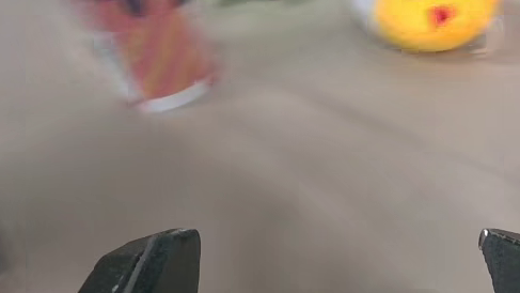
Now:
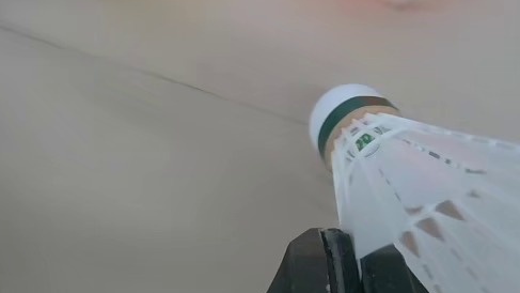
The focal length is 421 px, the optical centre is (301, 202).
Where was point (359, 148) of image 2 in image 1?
out of view
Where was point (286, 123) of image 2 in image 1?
out of view
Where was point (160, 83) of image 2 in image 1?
[447, 162]
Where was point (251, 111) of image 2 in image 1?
out of view
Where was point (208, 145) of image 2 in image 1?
[507, 229]
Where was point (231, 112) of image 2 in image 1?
out of view
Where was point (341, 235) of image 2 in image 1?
on the gripper
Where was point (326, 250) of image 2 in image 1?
on the gripper
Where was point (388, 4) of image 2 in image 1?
out of view
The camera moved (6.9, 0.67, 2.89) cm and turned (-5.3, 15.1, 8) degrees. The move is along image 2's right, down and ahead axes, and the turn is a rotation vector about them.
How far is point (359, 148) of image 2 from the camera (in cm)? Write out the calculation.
Same point in image 1: out of view, so can't triangulate
Depth ~ 11.7 cm
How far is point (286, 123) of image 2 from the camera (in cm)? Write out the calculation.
Same point in image 1: out of view, so can't triangulate
Depth ~ 15.7 cm
